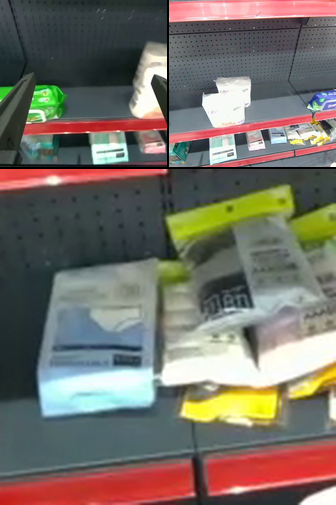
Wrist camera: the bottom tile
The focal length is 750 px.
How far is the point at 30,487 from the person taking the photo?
769mm

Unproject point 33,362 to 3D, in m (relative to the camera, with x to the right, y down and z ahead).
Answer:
(-0.149, 0.027, 0.849)

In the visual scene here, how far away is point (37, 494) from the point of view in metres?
0.772

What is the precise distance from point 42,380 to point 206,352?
0.554 ft

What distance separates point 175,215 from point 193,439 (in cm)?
27.5

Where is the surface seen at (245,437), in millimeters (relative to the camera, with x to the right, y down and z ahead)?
(78, 101, 764)

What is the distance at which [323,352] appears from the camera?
0.750m

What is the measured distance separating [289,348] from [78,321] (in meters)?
0.229

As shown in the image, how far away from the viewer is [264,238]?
0.832 meters

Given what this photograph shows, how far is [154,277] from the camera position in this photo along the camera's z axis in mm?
866

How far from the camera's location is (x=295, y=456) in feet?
2.478

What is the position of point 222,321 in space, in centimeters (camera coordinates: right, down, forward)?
(5.6, -1.6, 78.0)

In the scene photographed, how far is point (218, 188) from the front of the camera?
34.64 inches

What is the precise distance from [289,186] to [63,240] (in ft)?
0.913

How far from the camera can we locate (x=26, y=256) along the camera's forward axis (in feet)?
3.006

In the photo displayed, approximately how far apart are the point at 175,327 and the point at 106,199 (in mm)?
179

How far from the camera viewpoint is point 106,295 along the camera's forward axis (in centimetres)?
84.4
